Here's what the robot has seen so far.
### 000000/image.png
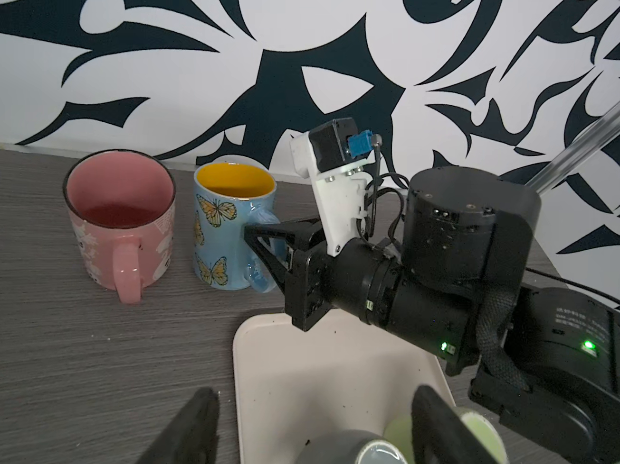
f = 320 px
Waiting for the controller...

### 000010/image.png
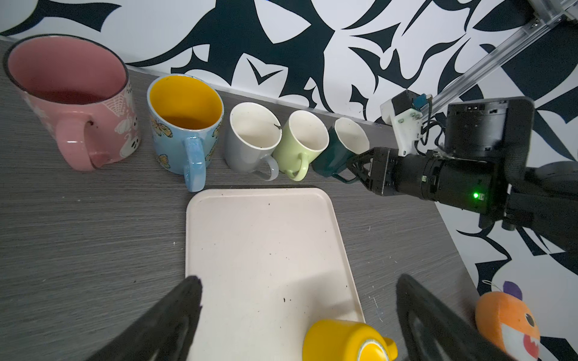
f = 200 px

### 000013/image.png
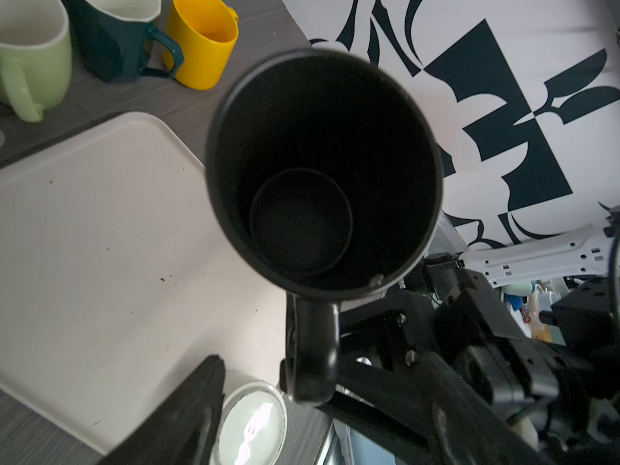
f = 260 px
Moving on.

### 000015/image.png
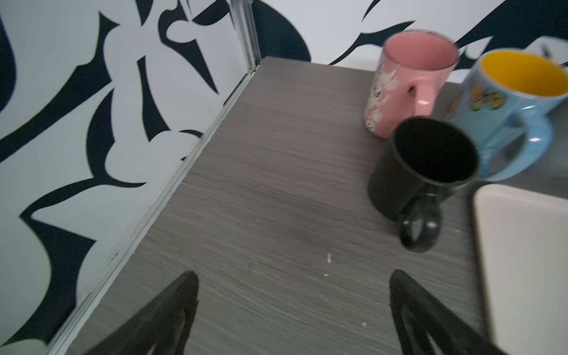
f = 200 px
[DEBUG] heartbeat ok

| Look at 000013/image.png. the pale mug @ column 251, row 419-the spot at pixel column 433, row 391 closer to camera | the spot at pixel column 433, row 391 |
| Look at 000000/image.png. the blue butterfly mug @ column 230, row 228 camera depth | 296mm |
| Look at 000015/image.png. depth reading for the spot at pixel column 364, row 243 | 242mm |
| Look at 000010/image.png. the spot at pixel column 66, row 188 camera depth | 248mm |
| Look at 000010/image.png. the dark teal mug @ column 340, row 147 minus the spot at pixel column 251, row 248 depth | 56mm |
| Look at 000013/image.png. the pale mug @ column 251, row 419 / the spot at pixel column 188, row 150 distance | 321mm |
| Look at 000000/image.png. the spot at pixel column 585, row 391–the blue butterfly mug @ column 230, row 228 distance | 262mm |
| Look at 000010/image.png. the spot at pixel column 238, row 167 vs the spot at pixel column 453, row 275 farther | the spot at pixel column 453, row 275 |
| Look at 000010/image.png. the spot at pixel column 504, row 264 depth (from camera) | 557mm |
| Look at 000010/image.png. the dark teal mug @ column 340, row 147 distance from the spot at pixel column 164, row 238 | 308mm |
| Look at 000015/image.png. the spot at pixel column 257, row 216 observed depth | 268mm |
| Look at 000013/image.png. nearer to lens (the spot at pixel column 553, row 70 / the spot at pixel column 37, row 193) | the spot at pixel column 37, row 193 |
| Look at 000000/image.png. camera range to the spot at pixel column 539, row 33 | 488mm |
